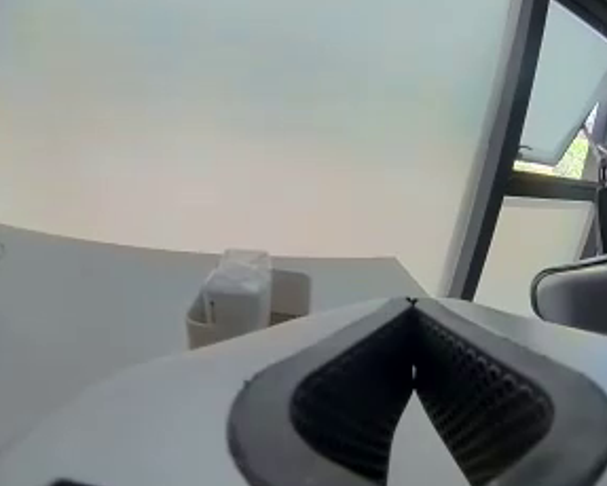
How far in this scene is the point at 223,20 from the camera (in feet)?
2.248

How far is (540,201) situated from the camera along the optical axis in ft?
3.575

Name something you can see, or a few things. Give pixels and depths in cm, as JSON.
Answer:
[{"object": "packet", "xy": [237, 282], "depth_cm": 33.7}, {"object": "container", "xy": [282, 294], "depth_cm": 44.4}]

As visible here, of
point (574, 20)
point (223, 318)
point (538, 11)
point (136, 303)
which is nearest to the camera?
point (223, 318)

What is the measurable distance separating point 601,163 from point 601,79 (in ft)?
2.358

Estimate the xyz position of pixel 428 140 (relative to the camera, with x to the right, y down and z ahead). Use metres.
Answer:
(0.383, -0.314, 0.911)

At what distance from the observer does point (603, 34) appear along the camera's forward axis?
0.752 m

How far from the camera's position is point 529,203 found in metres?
1.085

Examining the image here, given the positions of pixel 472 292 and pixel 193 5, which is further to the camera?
pixel 472 292

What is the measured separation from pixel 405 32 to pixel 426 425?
91.5 centimetres

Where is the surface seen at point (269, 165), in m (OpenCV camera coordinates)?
(-0.096, -0.204, 0.876)

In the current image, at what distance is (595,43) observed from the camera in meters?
0.830

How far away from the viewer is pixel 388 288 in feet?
1.800

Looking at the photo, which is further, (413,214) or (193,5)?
(413,214)

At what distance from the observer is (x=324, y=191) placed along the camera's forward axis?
0.936m

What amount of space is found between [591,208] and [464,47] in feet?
3.769

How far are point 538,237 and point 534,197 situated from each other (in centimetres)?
27.5

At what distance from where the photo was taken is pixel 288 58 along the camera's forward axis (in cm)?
74.9
